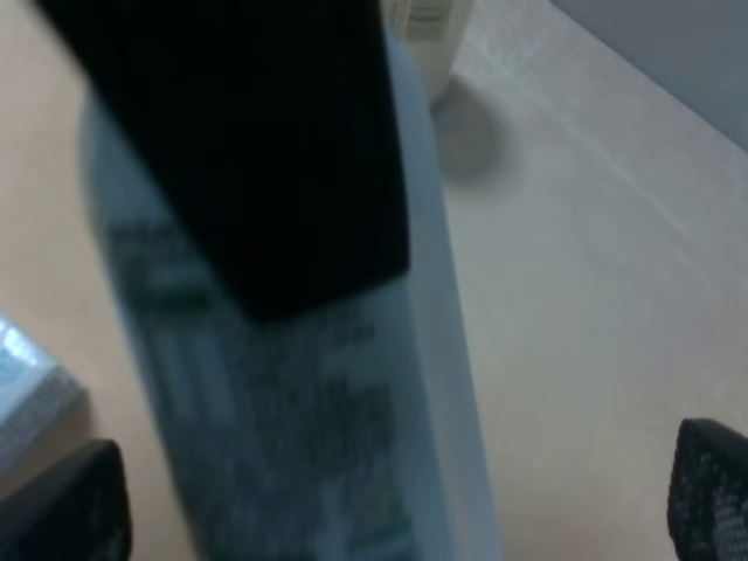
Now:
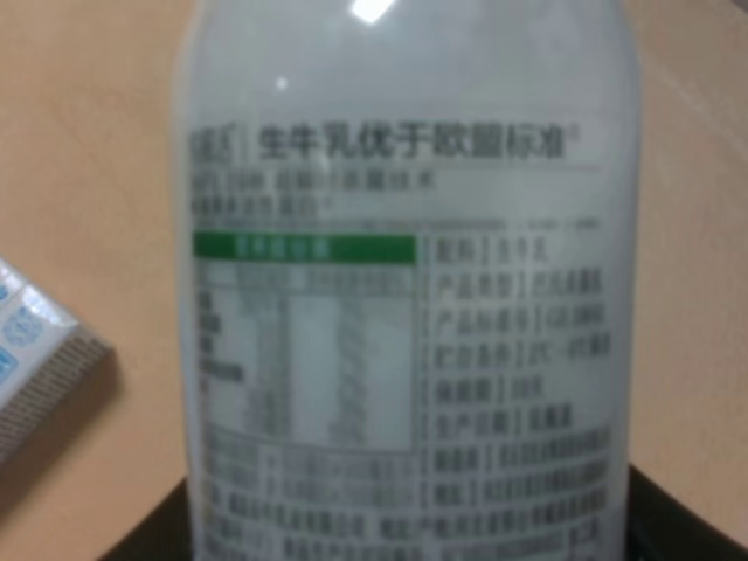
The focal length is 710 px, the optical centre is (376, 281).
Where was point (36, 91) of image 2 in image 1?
[21, 146]
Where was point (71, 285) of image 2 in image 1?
[49, 329]
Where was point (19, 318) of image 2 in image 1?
[1, 359]
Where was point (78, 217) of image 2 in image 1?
[58, 265]
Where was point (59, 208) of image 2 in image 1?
[39, 256]
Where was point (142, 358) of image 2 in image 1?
[114, 399]
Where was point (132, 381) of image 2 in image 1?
[105, 421]
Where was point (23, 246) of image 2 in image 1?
[4, 291]
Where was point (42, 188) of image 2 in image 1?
[24, 237]
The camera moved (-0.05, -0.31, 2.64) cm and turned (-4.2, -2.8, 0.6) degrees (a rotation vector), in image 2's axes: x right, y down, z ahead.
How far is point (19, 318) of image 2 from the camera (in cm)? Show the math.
In image 1: (1, 359)
Lens distortion: small
Without the rotation = (1, 359) rotated by (4.2, 2.8, -0.6) degrees = (47, 309)
Parallax in x = 47 - 19 = 28 px
Pixels from centre = 47 - 376 = -329 px
Depth = (focal length * move right - pixels from centre * move ahead) / parallax = (710 * (-0.05) - (-329) * 2.64) / 28 = (-35.5 - (-868.56)) / 28 = 833.06 / 28 = 29.8 cm
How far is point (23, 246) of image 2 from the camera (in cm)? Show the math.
In image 1: (4, 291)
Lens distortion: small
Without the rotation = (4, 291) rotated by (4.2, 2.8, -0.6) degrees = (47, 243)
Parallax in x = 47 - 23 = 24 px
Pixels from centre = 47 - 376 = -329 px
Depth = (focal length * move right - pixels from centre * move ahead) / parallax = (710 * (-0.05) - (-329) * 2.64) / 24 = (-35.5 - (-868.56)) / 24 = 833.06 / 24 = 34.7 cm
